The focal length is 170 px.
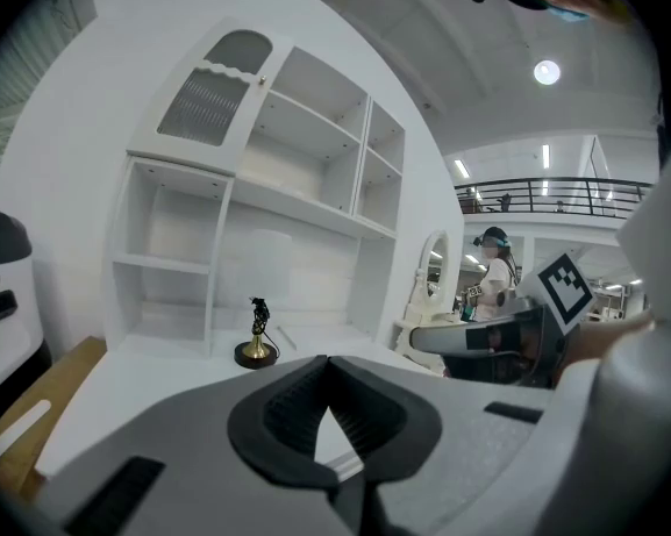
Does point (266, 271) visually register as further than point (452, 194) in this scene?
No

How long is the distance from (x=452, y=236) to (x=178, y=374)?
2.509 m

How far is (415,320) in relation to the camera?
1295 millimetres

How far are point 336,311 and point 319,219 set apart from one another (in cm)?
50.5

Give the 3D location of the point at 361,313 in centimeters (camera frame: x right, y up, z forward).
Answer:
(13.5, -23.8, 89.8)

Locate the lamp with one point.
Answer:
(258, 340)

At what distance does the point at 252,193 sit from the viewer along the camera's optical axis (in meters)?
0.497

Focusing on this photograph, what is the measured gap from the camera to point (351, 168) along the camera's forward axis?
643mm

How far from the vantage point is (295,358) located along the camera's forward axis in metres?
0.515

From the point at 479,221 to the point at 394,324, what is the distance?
13.034 feet

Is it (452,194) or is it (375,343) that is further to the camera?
(452,194)

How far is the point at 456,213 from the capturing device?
1.964m

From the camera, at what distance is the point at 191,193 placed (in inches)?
18.57

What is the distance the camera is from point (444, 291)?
173.3cm

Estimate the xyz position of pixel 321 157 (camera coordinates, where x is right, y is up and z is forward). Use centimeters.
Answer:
(-6.2, 52.1, 75.0)

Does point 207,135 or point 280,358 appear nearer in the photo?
point 207,135

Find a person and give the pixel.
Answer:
(494, 273)

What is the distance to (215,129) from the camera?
32.6cm

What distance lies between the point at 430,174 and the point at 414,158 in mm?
321
